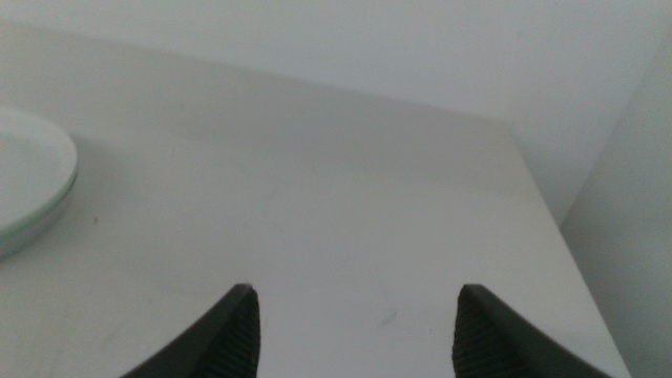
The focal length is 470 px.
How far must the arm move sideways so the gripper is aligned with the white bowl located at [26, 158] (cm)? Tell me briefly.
Approximately 24.6 centimeters left.
